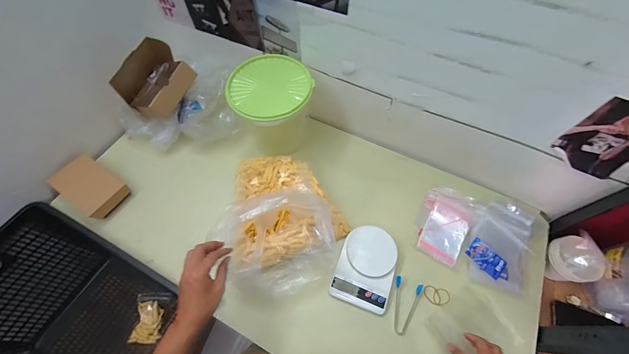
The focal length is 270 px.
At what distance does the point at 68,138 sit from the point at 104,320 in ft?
1.92

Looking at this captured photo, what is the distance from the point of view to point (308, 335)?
0.58 metres

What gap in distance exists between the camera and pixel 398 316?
595 mm

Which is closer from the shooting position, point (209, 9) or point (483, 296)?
point (483, 296)

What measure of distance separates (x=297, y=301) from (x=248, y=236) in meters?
0.19

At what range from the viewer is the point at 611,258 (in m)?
0.62

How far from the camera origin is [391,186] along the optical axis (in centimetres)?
73.1

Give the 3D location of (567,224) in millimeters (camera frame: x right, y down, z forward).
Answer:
(619, 116, 653)

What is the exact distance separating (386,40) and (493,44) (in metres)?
0.19

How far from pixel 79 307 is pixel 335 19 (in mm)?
1157

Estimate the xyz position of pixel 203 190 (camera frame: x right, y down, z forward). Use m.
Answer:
(-0.348, 0.041, 0.836)

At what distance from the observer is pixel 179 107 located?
30.13 inches

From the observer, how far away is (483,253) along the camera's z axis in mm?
626

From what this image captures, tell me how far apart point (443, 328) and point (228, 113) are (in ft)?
2.54

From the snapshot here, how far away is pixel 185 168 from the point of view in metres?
0.82

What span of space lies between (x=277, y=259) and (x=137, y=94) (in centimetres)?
64.6

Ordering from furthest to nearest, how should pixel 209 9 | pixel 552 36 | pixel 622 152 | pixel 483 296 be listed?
pixel 209 9
pixel 483 296
pixel 622 152
pixel 552 36

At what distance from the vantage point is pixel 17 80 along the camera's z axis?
25.10 inches

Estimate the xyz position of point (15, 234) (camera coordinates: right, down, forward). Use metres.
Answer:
(-0.776, 0.149, 0.694)

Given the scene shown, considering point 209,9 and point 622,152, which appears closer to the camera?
point 622,152

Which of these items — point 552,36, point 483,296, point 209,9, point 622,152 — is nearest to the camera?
point 552,36

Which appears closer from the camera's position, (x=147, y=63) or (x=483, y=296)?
(x=483, y=296)

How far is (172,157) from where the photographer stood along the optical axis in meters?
0.81
